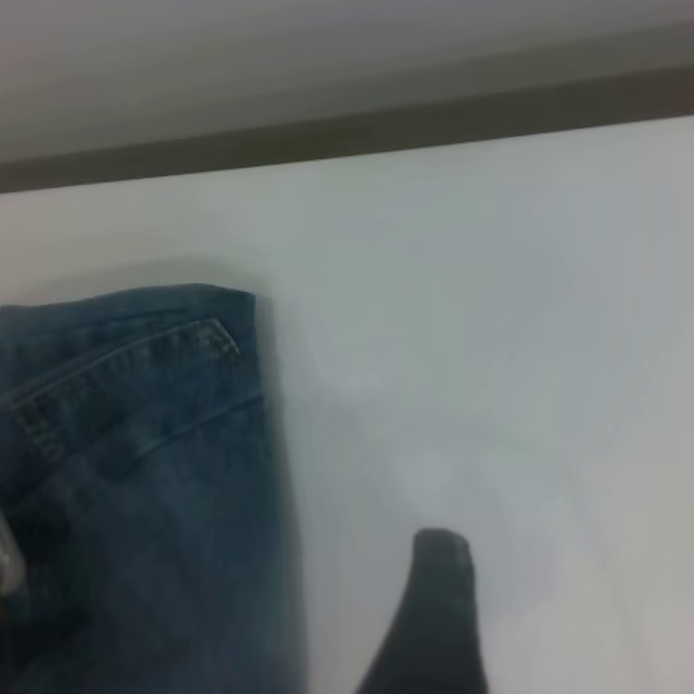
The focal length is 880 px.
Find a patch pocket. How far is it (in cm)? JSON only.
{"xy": [93, 396], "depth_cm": 48.5}
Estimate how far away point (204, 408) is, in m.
0.47
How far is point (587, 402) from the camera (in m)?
0.41
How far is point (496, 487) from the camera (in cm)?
41.8
